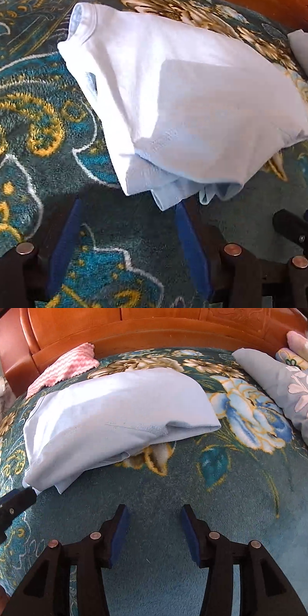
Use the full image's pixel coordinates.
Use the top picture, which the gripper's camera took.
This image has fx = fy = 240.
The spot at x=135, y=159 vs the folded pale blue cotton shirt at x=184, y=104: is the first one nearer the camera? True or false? True
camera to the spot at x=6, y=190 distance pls 0.111 m
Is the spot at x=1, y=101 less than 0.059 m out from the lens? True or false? False
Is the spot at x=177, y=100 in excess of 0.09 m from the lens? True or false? True
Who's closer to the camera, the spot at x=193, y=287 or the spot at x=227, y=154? The spot at x=193, y=287
